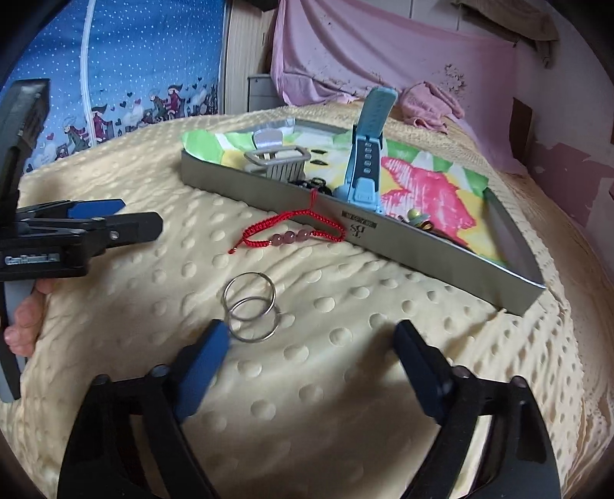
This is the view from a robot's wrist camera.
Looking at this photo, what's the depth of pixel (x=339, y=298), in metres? 0.129 metres
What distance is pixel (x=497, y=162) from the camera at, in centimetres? 93.1 centimetres
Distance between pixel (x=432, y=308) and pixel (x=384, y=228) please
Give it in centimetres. 5.8 centimetres
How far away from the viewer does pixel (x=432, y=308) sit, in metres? 0.127 metres
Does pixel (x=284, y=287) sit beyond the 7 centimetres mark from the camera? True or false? true
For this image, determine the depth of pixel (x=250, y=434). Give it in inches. 3.0 inches
